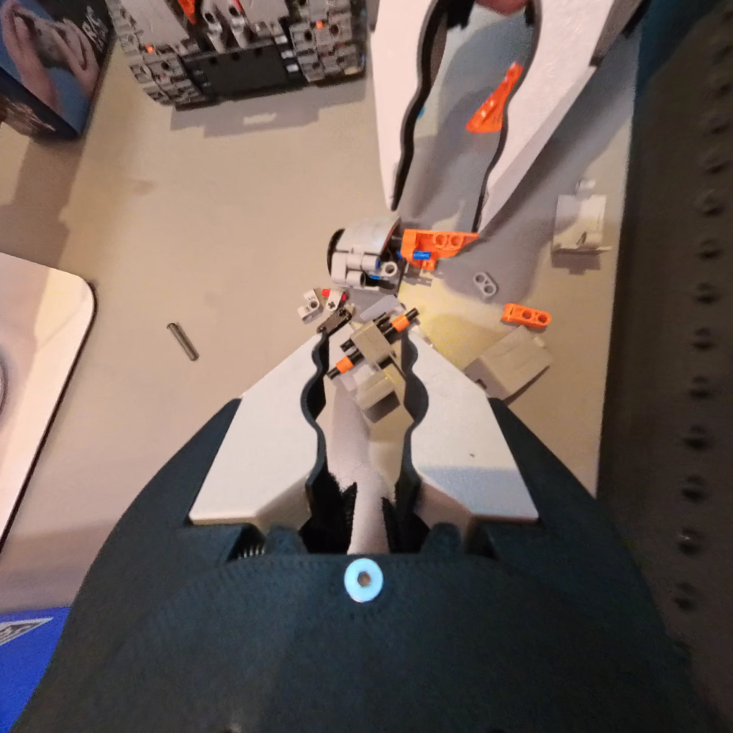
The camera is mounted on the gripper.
1. Between pixel (572,78) and pixel (557,614), which is at greater depth?
pixel (572,78)
2. Between pixel (478,534) and pixel (708,645), which is at greater depth?
pixel (708,645)
3. Between pixel (468,397) and pixel (326,569), which is at greater depth?
pixel (468,397)
4. How far away does pixel (474,429) sit from the point where this was shot? Roughly is fine.
around 3 inches
